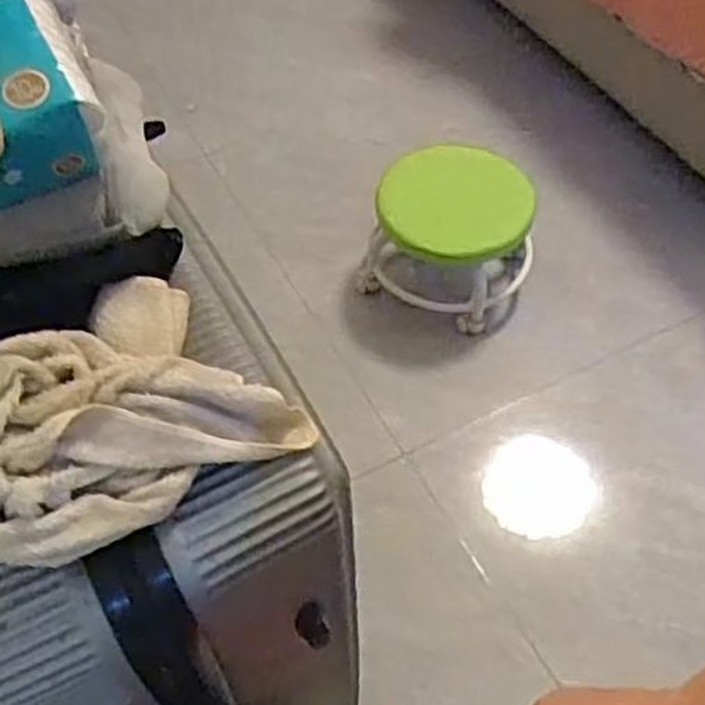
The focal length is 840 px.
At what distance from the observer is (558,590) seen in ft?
4.001

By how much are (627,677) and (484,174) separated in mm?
797

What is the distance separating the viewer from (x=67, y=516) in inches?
15.85

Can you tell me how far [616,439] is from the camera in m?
1.361

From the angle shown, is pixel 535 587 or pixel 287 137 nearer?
pixel 535 587

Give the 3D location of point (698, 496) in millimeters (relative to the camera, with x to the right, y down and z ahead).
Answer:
(524, 219, 1293)

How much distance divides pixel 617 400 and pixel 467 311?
288mm

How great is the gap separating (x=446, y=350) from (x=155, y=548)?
1.067m

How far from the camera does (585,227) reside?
5.445ft

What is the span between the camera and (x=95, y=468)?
41.5 cm

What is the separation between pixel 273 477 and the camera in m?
0.453

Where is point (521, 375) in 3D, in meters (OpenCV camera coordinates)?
(0.285, 0.039, 1.437)

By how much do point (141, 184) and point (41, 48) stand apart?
10.5 centimetres

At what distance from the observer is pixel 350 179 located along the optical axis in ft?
5.736

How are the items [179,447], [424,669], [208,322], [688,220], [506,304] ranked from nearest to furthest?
[179,447] → [208,322] → [424,669] → [506,304] → [688,220]

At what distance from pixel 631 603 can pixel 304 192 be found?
999 millimetres

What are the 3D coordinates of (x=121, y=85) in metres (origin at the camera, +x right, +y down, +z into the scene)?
(-0.170, -0.196, 0.621)

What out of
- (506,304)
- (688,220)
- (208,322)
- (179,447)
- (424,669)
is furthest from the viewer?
(688,220)

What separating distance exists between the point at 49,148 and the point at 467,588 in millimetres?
918

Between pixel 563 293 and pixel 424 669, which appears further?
pixel 563 293

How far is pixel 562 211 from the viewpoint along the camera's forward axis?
167.3cm

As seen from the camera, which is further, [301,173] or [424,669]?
[301,173]

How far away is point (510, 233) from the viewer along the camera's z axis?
137.1 cm
